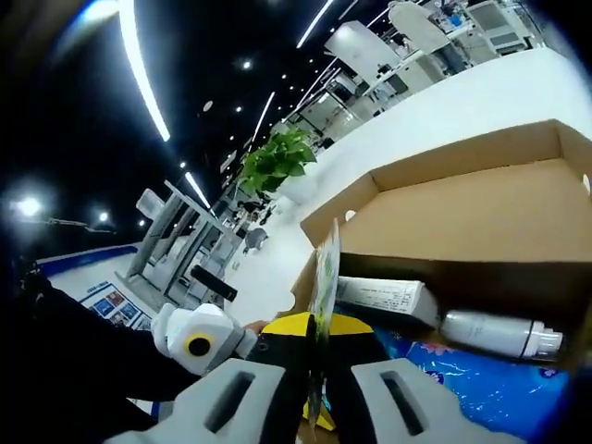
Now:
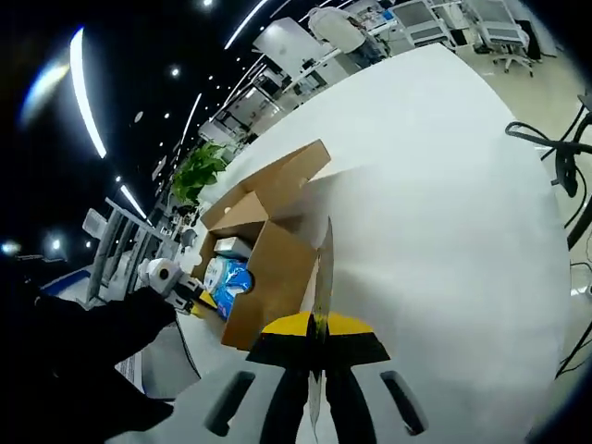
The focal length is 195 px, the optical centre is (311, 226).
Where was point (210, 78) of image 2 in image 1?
[283, 76]
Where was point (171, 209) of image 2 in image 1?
[236, 203]
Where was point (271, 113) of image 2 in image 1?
[344, 120]
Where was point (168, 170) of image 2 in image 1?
[237, 166]
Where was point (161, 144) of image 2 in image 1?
[231, 138]
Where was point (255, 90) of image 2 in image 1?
[328, 95]
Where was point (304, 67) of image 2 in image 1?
[382, 71]
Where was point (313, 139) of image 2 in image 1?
[464, 128]
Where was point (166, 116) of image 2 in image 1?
[238, 109]
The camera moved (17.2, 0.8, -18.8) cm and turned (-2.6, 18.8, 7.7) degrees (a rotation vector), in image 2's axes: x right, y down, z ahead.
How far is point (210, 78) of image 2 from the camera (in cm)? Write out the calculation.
Match in image 1: (283, 76)
Lens distortion: too large to triangulate
Depth ≈ 358.0 cm
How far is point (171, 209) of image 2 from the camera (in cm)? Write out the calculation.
Match in image 1: (236, 203)
Lens distortion: too large to triangulate
Depth ≈ 485.8 cm
